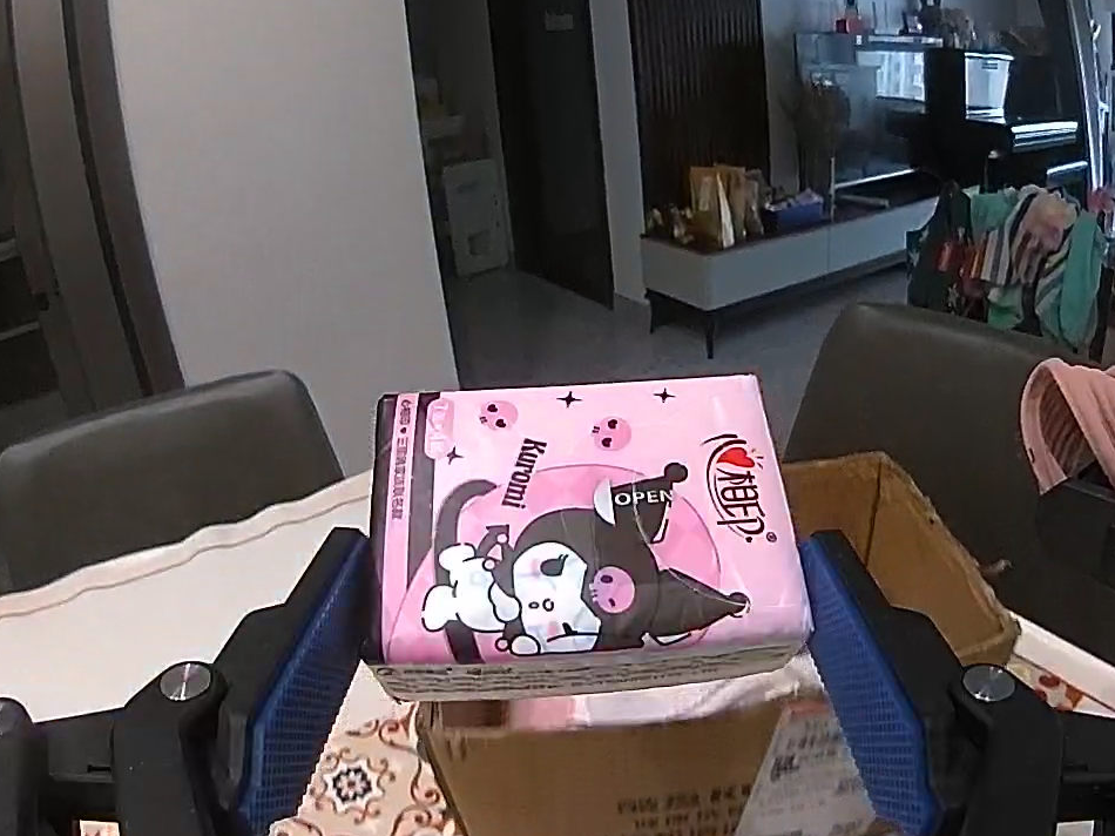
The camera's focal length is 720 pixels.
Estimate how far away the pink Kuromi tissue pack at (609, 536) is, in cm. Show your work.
Physical size ≈ 6.4 cm
Edge pixels: (373, 550), (791, 527)
Apparent size = √((791 − 373)² + (550 − 527)²) = 419 px
Depth = focal length × physical size / apparent size = 720 × 6.4 / 419 = 11.0 cm
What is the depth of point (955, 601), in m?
0.279
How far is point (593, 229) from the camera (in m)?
3.135
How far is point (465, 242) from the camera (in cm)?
368.9
